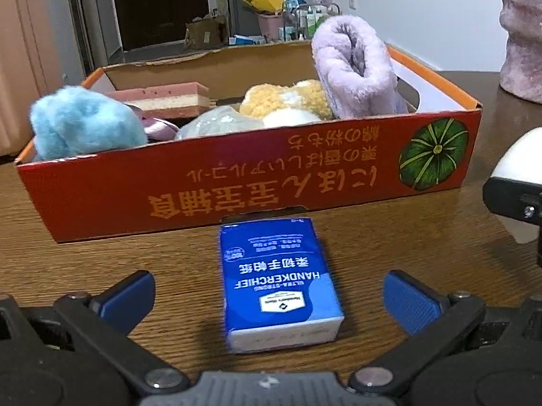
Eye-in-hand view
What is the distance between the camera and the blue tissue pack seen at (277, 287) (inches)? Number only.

6.5

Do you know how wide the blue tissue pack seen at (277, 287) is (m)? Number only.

0.052

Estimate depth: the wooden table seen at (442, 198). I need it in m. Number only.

0.252

